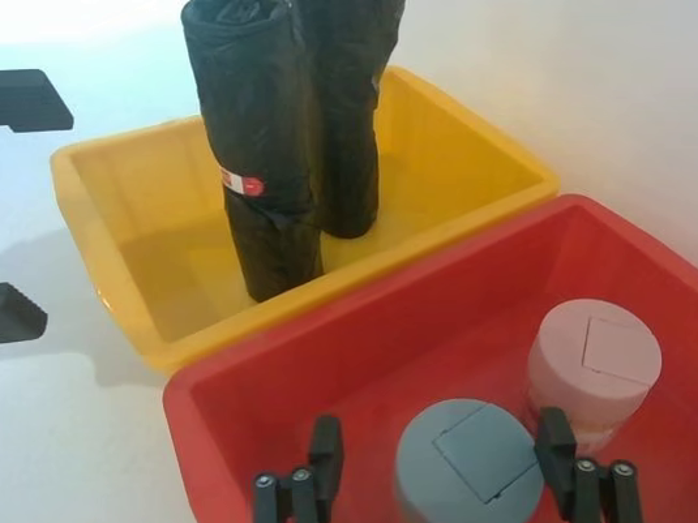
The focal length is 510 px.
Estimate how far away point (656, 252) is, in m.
0.252
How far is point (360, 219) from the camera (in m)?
0.328
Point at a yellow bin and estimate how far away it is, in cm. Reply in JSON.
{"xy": [137, 192], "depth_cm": 29.0}
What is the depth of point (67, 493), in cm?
23.2
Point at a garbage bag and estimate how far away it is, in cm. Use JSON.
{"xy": [245, 44], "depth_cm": 19.2}
